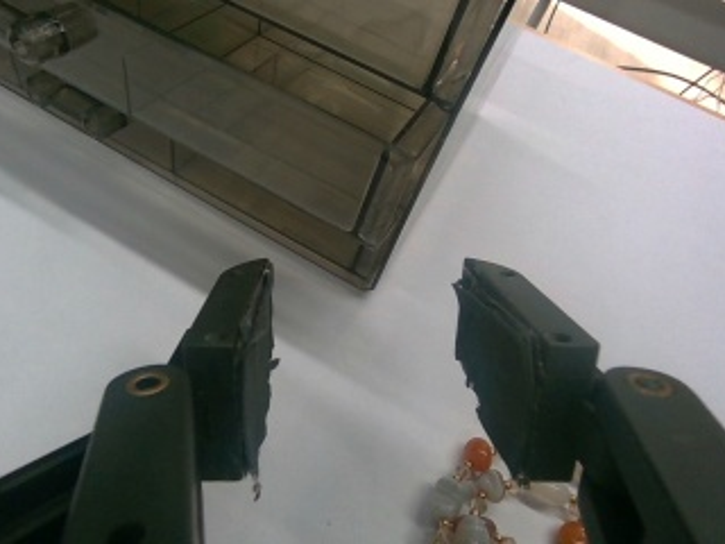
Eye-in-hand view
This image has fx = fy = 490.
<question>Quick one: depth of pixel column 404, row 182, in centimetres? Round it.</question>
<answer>13 centimetres</answer>
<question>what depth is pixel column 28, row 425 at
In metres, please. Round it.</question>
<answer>0.12 metres</answer>
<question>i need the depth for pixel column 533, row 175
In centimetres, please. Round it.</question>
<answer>23 centimetres</answer>
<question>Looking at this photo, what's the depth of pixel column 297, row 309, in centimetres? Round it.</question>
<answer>15 centimetres</answer>
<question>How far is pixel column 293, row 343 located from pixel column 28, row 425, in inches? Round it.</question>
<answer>3 inches</answer>
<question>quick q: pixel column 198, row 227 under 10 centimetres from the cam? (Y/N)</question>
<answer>N</answer>
